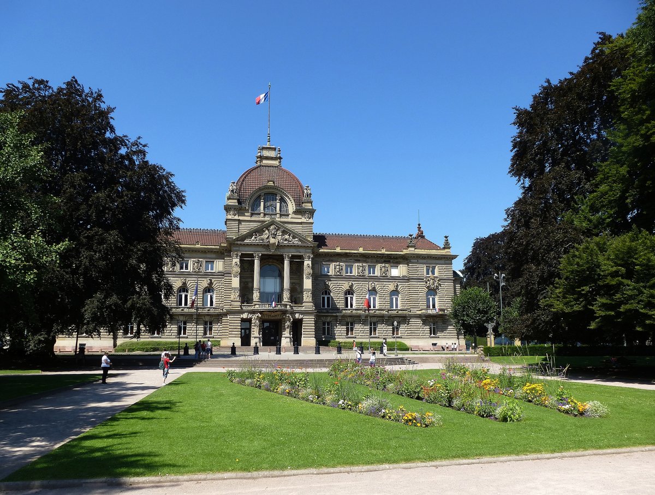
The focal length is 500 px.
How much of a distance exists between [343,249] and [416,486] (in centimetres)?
6347

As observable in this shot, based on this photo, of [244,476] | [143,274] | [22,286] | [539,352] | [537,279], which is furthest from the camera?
[539,352]

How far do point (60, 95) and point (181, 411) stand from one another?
1302 inches

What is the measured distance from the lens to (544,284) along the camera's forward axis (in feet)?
118

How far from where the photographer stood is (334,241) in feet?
250

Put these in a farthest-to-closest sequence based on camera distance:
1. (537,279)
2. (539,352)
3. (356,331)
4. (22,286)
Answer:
(356,331)
(539,352)
(537,279)
(22,286)

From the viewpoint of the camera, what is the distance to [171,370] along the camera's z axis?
124 ft

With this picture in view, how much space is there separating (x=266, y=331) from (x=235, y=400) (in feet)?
150

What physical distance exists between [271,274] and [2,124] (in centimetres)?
4614

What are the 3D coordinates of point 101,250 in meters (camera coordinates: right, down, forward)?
(-17.19, 0.25, 37.62)

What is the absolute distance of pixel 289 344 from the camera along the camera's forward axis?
6262cm

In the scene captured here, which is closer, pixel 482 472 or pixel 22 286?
pixel 482 472

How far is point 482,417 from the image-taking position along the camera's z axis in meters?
17.7

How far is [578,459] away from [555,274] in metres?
25.2

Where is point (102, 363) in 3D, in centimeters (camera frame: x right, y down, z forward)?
(-1296, 671, 2858)

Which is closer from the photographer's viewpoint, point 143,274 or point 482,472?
point 482,472

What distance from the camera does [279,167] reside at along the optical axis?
7238 cm

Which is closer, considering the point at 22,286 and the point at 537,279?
the point at 22,286

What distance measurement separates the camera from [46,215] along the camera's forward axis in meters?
26.4

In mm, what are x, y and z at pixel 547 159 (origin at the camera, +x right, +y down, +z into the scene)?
(17729, -7136, 39969)

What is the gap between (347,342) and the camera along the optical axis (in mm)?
63500

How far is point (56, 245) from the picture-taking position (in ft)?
84.8

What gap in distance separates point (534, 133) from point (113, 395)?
35510 mm
